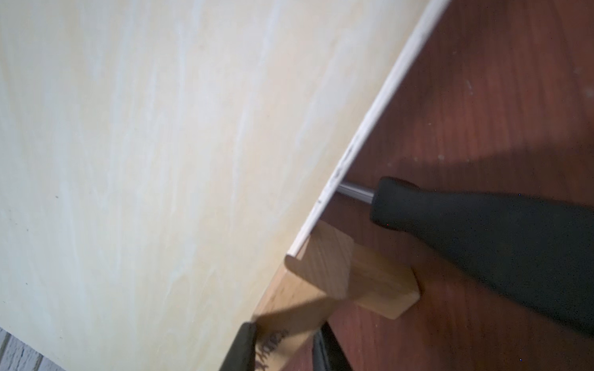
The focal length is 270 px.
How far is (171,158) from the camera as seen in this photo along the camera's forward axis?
8.3 centimetres

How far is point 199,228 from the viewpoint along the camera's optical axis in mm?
96

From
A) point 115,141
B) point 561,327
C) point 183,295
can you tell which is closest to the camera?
point 561,327

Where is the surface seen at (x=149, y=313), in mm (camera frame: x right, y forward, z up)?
(-78, 138, -63)

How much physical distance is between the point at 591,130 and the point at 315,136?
0.068m

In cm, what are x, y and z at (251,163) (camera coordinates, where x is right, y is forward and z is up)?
(-1.3, 7.4, 0.6)

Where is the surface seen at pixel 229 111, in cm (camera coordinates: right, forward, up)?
(-1.8, 6.8, 1.8)

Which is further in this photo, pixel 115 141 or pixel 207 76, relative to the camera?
pixel 115 141

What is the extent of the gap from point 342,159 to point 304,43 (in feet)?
0.082

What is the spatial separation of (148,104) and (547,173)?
112mm

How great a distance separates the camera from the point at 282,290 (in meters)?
0.078

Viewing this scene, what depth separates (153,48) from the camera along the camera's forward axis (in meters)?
0.067

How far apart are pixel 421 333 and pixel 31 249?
205 millimetres

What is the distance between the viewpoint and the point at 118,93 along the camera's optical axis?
78mm

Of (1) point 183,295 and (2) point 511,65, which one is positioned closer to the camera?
(2) point 511,65

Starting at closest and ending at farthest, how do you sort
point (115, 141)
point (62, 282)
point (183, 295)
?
point (115, 141) → point (183, 295) → point (62, 282)

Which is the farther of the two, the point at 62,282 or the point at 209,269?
the point at 62,282

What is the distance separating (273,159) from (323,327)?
0.178 feet

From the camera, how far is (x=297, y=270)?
75mm

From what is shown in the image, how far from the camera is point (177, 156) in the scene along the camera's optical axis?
0.082 m

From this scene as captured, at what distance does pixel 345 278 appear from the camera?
8.1 centimetres

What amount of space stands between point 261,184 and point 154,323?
4.62 inches

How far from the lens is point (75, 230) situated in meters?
0.124
